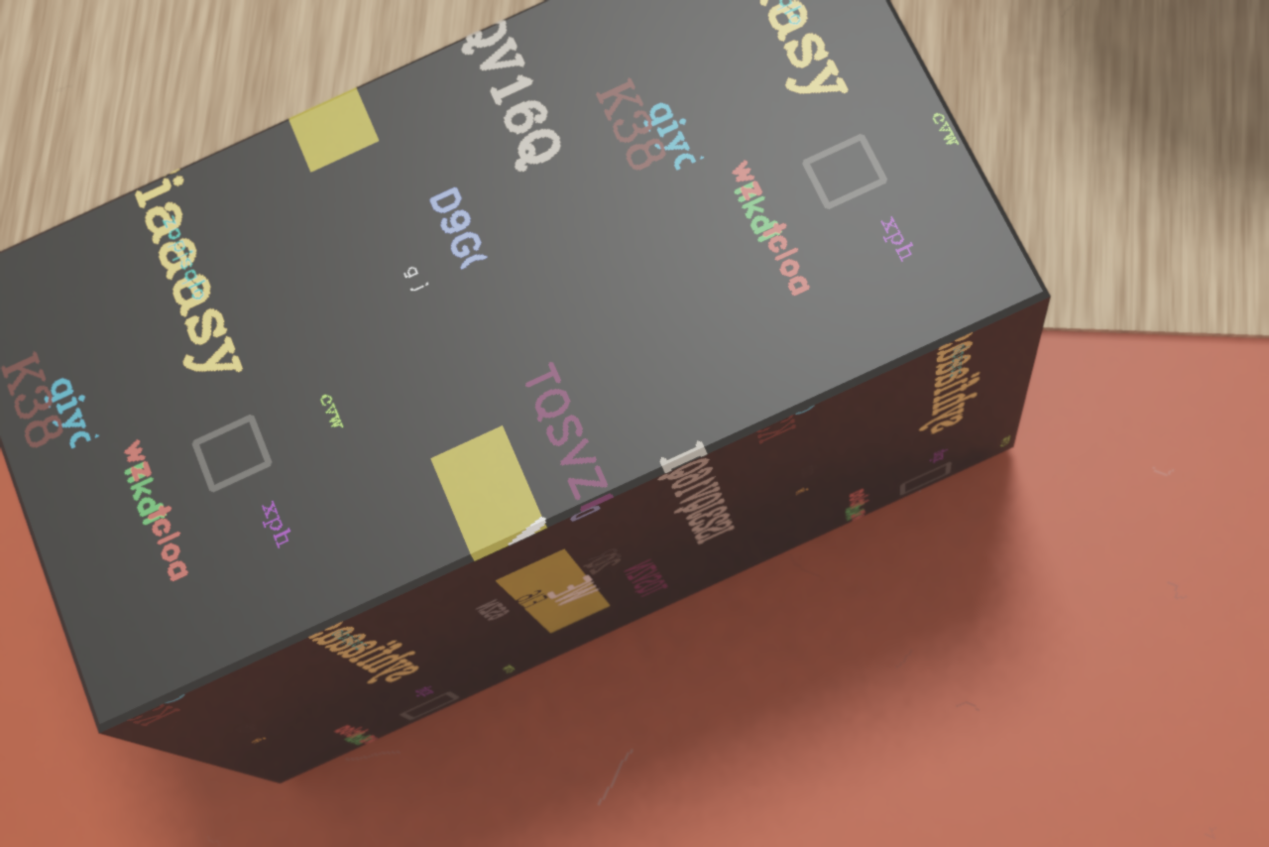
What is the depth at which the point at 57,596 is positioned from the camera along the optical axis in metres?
0.241

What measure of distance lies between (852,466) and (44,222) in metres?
0.157

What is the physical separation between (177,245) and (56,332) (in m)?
0.019

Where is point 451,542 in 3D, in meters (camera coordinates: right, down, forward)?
(-0.023, 0.015, 0.236)

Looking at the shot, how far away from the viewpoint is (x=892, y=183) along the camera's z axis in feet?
0.790

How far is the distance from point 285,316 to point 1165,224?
149mm

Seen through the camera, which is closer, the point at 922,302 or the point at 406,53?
the point at 922,302

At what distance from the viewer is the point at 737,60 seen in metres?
0.248

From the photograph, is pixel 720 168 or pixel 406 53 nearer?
pixel 720 168

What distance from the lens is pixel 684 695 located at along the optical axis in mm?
304

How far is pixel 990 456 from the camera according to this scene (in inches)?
12.00

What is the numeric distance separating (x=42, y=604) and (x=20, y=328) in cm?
8.5

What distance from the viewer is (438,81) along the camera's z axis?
25.3 centimetres

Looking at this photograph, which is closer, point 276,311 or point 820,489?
point 276,311

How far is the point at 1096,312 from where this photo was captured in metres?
0.311

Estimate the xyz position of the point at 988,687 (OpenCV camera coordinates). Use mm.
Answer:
(55, 41, 299)

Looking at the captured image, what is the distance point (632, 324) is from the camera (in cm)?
24.0
